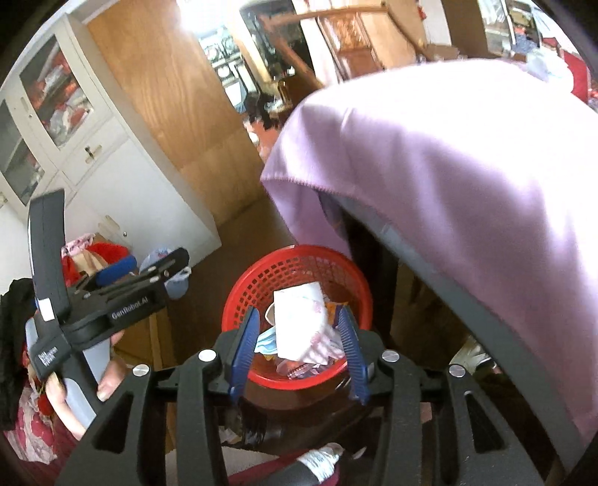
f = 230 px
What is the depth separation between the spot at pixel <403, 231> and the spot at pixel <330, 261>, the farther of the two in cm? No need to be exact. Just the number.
19

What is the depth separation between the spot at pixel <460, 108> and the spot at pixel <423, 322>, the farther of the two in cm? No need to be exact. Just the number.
57

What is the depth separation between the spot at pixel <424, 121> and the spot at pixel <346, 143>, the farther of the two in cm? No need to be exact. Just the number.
5

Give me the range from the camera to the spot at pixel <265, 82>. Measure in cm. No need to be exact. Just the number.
273

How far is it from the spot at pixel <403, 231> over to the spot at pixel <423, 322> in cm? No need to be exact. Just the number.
70

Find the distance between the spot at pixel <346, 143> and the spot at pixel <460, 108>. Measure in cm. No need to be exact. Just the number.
10

